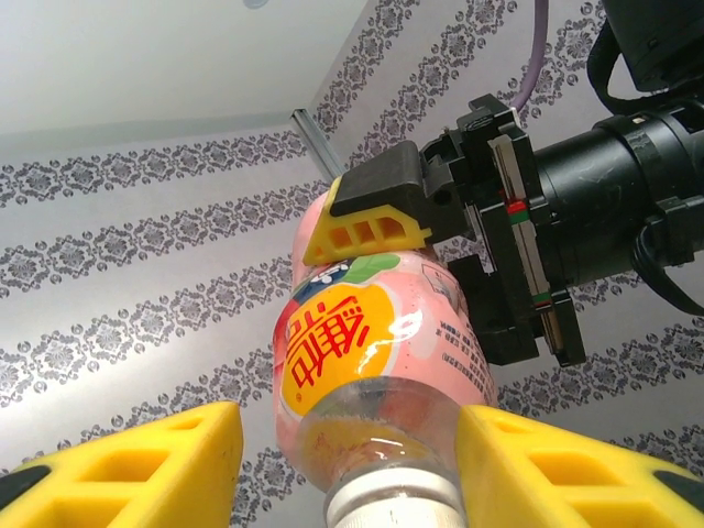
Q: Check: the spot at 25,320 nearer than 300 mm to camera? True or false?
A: false
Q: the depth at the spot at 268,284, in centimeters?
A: 74.2 cm
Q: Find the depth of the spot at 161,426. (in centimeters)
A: 7.8 cm
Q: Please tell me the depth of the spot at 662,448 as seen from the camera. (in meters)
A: 0.615 m
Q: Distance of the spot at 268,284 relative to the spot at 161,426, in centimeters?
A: 67.1 cm
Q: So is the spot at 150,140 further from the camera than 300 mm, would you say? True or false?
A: true
